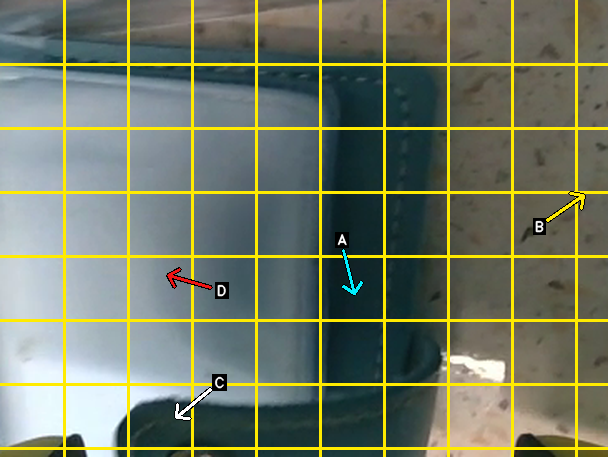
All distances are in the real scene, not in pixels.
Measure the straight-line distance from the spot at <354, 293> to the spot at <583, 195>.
1.4 in
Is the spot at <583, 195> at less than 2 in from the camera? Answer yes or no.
No
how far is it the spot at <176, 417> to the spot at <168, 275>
1.2 in
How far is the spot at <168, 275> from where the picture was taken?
4.2 in
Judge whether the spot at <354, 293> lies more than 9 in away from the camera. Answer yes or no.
No
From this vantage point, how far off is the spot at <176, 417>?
3.2 in
